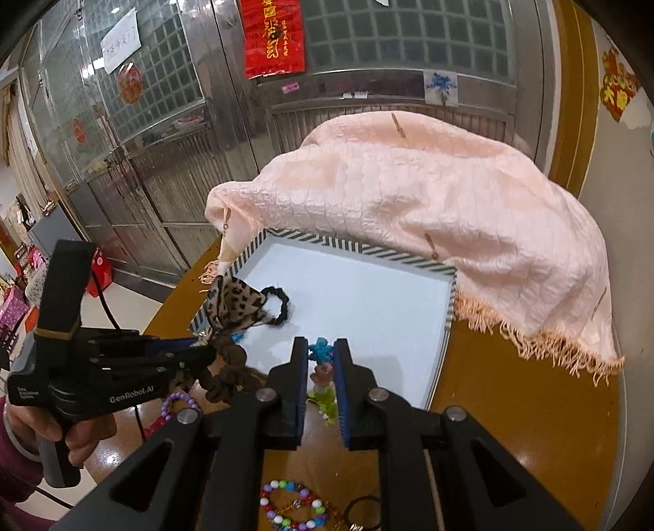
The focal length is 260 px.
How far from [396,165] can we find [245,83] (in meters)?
0.480

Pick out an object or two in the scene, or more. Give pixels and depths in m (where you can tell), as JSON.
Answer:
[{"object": "purple bead bracelet", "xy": [177, 401]}, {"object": "scrunchie", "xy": [233, 305], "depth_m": 0.199}, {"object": "colourful bead bracelet", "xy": [291, 508]}, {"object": "tray", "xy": [450, 303], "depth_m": 0.297}, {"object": "multicoloured beaded bracelet", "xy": [322, 376]}, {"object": "dark hair tie", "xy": [361, 515]}]

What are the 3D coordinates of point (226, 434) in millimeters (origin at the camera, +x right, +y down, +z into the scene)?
(-26, 44, 52)

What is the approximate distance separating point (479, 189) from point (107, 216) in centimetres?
206.3

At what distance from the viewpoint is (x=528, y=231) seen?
249 mm

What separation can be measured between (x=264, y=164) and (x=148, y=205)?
821mm

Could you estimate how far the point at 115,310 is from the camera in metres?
1.562

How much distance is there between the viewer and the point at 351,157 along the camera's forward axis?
1.456 feet

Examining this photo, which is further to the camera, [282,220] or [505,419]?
[282,220]

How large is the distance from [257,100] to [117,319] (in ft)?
6.430

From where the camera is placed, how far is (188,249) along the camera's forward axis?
1246 mm

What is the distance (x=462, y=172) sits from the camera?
0.358m

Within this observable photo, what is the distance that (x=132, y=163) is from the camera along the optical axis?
0.871 metres

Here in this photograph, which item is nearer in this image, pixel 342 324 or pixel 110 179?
pixel 342 324

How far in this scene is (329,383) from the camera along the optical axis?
13.3 cm

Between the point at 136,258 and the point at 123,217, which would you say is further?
the point at 136,258

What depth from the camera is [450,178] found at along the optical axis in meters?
0.370

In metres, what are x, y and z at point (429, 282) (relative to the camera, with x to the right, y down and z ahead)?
(0.152, 0.024, 0.356)
